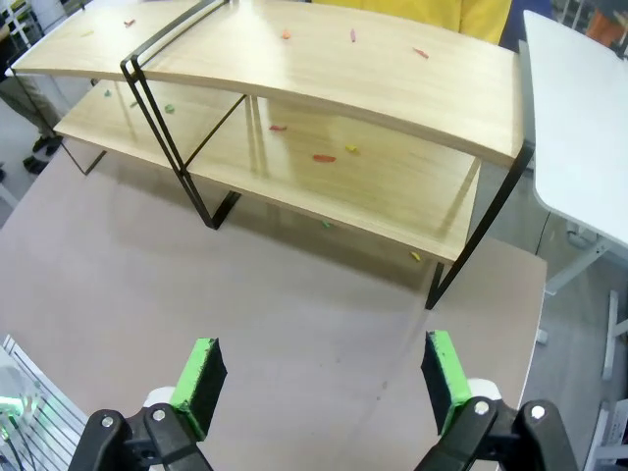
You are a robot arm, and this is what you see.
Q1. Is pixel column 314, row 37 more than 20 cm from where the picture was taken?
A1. Yes

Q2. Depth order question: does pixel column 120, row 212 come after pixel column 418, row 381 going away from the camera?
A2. Yes

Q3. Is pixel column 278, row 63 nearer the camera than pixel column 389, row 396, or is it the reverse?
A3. Pixel column 278, row 63

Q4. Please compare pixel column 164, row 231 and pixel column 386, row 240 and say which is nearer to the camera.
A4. Pixel column 386, row 240

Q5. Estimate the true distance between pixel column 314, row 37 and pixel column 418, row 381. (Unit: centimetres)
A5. ~47.6 cm

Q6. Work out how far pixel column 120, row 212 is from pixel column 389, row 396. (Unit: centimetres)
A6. ~62.0 cm

